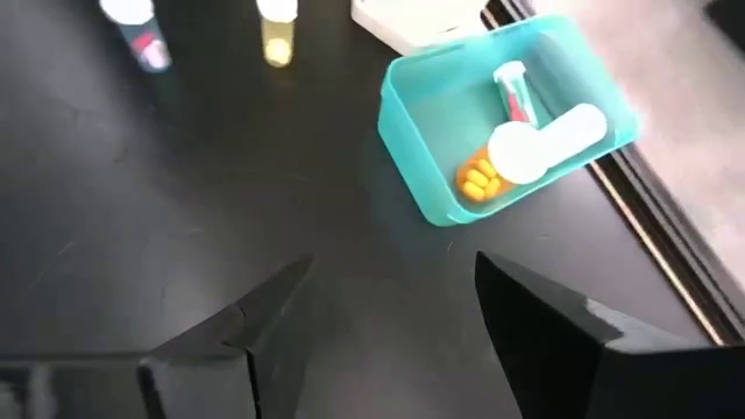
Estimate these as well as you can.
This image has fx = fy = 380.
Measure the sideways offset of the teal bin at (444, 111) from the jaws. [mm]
54 millimetres right.
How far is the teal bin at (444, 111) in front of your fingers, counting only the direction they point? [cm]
24.8 centimetres.
